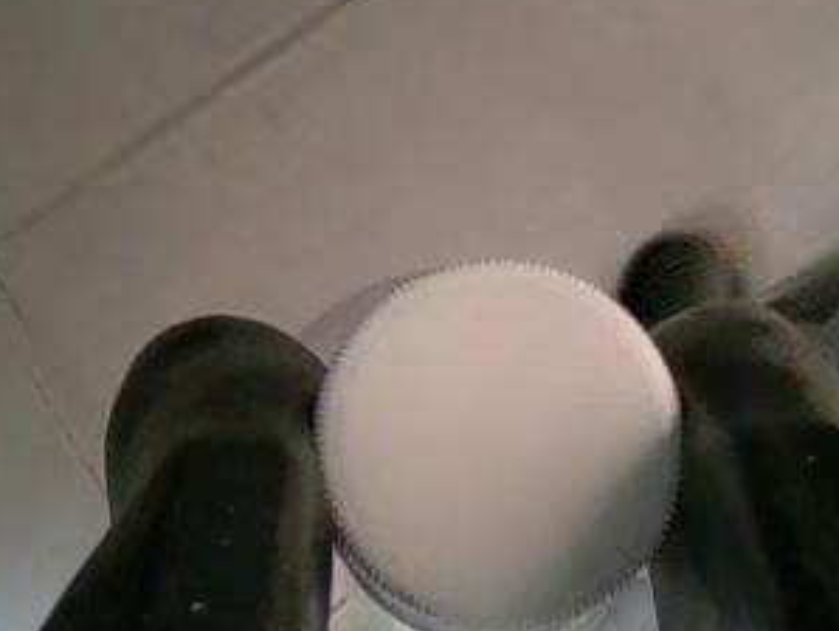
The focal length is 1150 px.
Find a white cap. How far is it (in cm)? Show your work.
Pixel: (499, 407)
Edges: (322, 450), (677, 450)
Size in pixels = 677 − 322 = 355 px
Physical size ≈ 2.6 cm
Distance from the camera = focal length × physical size / size in pixels = 1150 × 2.6 / 355 = 8.4 cm
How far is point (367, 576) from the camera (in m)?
0.083
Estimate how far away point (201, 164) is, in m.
0.670
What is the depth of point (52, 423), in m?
0.715
